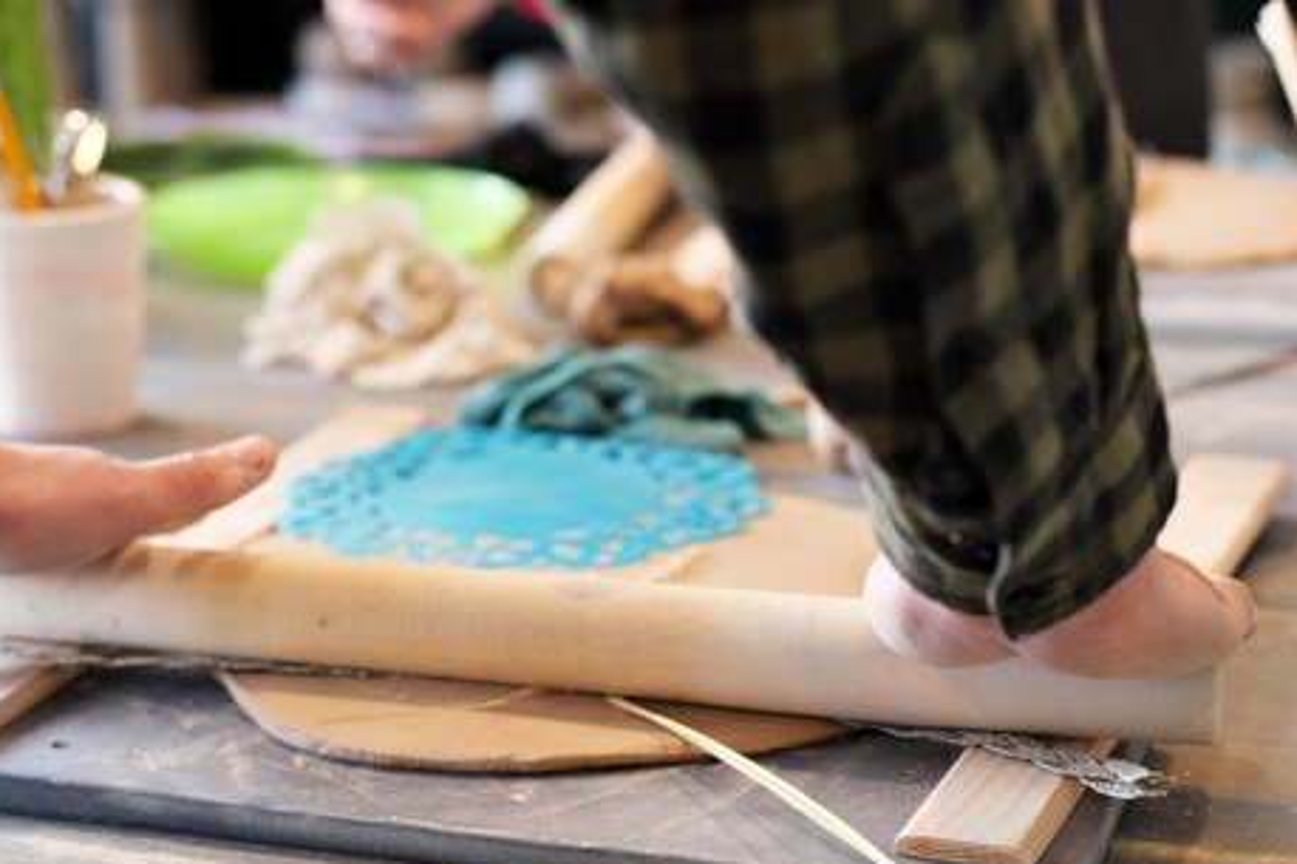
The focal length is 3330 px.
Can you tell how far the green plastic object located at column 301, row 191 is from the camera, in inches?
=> It's about 77.3 in away.
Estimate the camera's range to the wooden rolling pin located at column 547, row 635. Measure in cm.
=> Close to 116.7 cm.
